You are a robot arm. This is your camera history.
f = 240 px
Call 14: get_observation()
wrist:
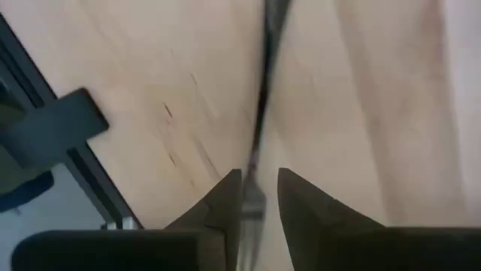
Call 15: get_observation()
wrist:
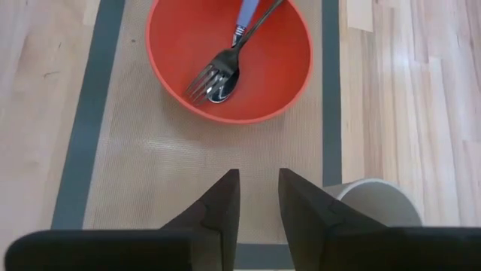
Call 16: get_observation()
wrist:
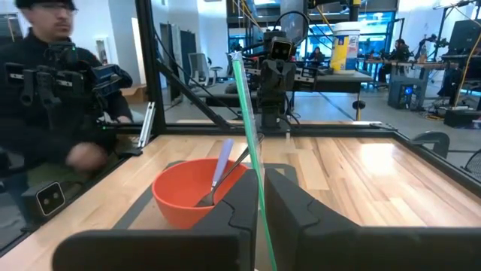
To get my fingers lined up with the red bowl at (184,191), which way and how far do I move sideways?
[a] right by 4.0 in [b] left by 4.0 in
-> b
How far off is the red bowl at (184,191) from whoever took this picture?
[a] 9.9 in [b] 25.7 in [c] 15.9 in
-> c
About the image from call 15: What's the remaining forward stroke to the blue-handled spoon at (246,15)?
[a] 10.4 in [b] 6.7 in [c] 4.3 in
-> b
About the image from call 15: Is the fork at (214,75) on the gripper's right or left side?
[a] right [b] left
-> b
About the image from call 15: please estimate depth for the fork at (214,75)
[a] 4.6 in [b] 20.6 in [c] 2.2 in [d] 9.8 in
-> d
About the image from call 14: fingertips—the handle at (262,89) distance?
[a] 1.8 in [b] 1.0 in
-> a
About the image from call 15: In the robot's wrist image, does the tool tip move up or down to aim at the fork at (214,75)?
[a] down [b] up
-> b
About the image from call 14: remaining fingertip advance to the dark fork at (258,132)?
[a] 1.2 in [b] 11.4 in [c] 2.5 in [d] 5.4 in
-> a
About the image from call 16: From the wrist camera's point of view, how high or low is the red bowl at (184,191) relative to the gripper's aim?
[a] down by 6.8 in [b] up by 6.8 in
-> a
